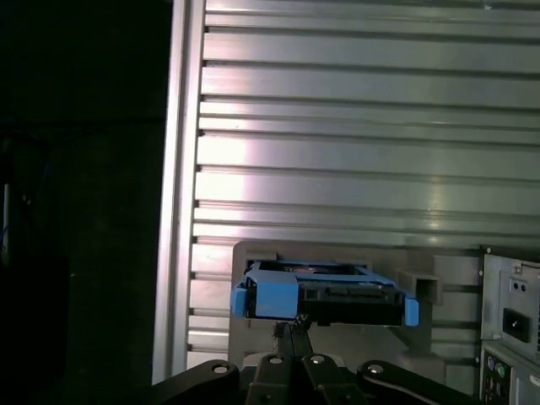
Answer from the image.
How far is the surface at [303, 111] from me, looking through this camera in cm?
37.2 centimeters from the camera.
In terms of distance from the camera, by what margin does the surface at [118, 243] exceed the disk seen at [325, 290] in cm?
Roughly 97.1 centimeters.
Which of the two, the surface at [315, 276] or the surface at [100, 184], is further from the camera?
The surface at [100, 184] is deeper.
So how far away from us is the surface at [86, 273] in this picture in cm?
About 118.6 centimeters.
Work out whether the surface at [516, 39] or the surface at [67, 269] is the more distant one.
The surface at [67, 269] is farther.
